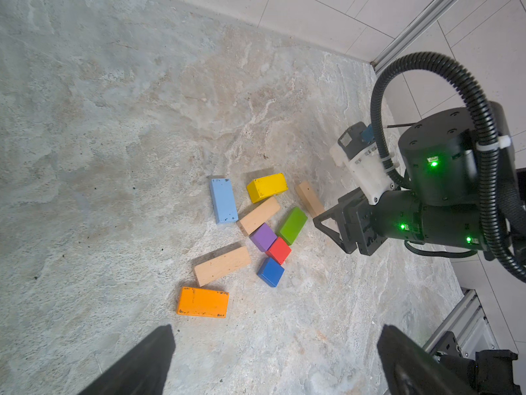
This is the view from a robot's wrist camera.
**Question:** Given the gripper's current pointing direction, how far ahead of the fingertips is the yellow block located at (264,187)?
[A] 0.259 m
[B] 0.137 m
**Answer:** A

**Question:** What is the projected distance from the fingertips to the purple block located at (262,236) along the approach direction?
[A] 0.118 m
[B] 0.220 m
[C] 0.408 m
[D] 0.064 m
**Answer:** B

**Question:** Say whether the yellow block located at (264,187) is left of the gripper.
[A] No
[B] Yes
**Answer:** B

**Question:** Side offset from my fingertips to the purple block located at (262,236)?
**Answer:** 0.018 m left

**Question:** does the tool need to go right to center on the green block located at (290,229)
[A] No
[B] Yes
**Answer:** B

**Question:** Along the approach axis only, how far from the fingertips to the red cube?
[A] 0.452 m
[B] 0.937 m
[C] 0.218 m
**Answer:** C

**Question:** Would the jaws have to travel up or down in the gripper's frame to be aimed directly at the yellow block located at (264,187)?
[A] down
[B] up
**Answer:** A

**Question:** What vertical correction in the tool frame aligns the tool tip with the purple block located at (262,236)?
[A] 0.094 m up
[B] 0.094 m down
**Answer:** B

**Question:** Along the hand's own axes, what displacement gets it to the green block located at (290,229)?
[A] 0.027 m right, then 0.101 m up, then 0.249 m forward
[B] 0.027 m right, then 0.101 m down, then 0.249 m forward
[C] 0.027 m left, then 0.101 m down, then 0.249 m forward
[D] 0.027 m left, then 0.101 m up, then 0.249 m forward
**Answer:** B

